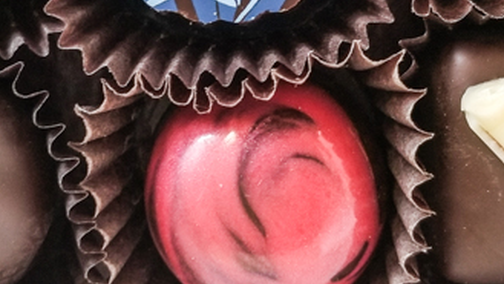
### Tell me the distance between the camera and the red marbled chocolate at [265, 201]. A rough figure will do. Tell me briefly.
I'd estimate 10 cm.

